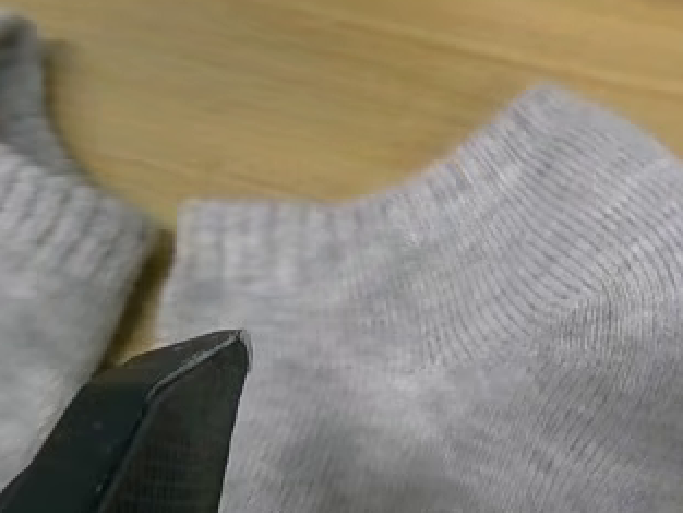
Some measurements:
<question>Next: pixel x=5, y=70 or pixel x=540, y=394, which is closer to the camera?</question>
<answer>pixel x=540, y=394</answer>
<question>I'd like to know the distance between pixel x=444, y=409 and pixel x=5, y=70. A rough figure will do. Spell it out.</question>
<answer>eleven centimetres</answer>
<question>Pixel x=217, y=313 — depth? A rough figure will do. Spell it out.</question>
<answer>fourteen centimetres</answer>
